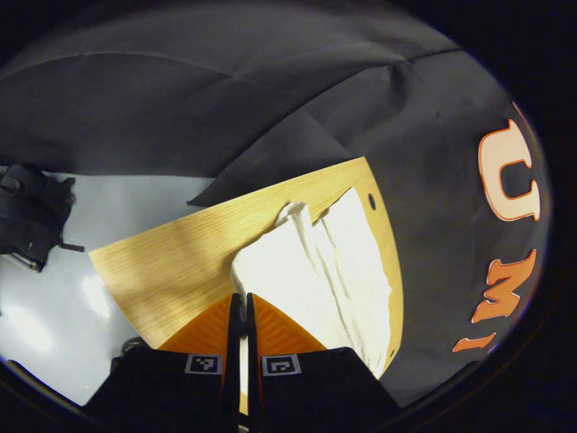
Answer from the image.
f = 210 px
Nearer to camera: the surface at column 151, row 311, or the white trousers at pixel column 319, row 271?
the surface at column 151, row 311
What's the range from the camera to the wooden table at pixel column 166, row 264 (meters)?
0.165 m
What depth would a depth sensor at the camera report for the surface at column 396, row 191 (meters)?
0.698 m
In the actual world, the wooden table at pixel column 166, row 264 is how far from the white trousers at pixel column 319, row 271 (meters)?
0.225 m
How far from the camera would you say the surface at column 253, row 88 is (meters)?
0.437 m
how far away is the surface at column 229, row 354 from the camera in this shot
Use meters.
0.068 m
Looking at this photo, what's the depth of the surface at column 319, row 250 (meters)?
0.322 m
